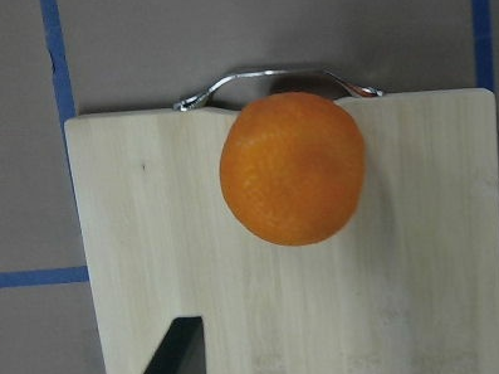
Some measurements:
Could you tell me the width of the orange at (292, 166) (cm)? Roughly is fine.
6
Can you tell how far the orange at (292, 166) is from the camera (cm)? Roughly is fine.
25
